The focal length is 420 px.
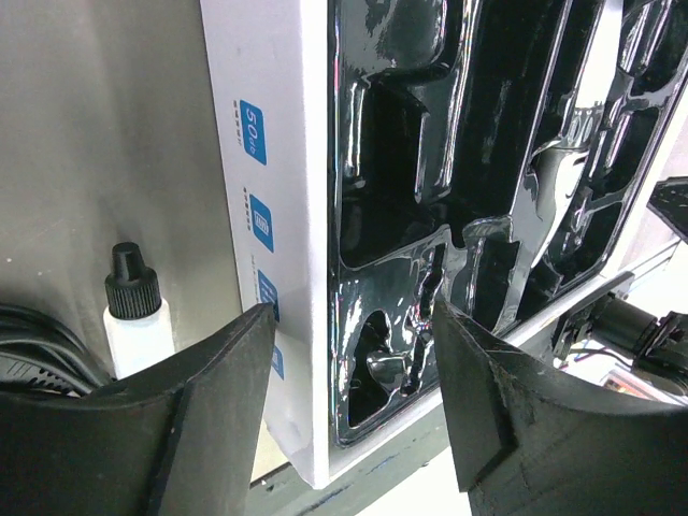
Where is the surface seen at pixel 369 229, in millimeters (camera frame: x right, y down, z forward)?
(7, -11, 159)

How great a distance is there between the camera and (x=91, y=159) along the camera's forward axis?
0.125 meters

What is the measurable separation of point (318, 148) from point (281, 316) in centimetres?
6.7

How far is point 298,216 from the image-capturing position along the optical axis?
0.114 m

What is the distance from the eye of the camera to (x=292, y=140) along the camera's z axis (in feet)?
0.340

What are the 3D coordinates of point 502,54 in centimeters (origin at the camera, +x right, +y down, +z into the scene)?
(6.3, -8.5, 17.2)

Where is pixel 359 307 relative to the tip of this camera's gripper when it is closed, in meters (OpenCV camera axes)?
(0.003, -0.002, -0.002)

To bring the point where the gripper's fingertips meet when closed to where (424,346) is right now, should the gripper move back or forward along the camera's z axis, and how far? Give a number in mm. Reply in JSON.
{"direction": "forward", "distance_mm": 46}

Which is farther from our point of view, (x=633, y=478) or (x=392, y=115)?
(x=392, y=115)

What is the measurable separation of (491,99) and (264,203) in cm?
11.5

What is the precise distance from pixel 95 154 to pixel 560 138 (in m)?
0.192

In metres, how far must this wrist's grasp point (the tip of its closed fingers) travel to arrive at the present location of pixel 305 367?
0.025

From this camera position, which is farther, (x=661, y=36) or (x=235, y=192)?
(x=661, y=36)

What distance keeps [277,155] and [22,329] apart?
93 mm

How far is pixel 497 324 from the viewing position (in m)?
0.241

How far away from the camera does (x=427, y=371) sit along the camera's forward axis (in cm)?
20.8

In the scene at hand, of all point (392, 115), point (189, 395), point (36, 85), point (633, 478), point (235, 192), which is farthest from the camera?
point (392, 115)

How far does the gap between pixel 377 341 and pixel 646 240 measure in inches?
22.41

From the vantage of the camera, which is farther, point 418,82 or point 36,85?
point 418,82

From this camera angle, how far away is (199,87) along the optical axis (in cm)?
13.4

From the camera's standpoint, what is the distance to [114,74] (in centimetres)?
11.9

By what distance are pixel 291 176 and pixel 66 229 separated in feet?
0.250

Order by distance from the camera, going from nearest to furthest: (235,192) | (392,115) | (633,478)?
(633,478), (235,192), (392,115)

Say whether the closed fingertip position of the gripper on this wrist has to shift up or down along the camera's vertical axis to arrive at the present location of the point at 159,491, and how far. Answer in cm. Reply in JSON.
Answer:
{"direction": "down", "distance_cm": 1.9}

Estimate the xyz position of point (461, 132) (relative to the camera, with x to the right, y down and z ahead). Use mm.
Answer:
(52, -59, 196)

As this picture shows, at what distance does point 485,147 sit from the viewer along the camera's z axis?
0.629ft

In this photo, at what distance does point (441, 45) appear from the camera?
17.5cm
